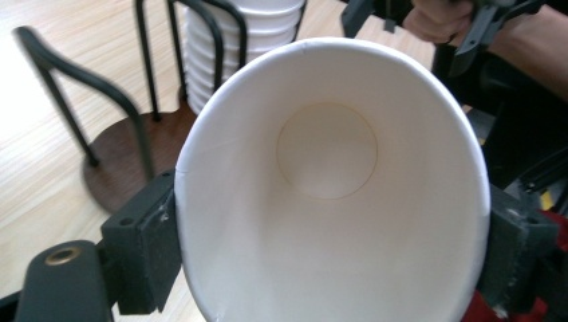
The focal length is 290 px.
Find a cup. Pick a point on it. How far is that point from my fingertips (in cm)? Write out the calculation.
Where the fingertips would meet: at (309, 180), depth ~ 11.4 cm
Cup: at (331, 195), depth ~ 15.0 cm
Forward = object depth - fingertip depth = 15.0 - 11.4 = 3.6 cm
Right of the fingertips ~ 1.5 cm
Down from the fingertips ~ 1.0 cm
Total distance = sqrt(forward**2 + right**2 + down**2) = sqrt(3.6**2 + 1.5**2 + 1.0**2) = 4.0 cm
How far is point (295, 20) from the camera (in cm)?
22.1
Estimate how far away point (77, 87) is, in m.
0.280
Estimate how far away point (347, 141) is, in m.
0.139
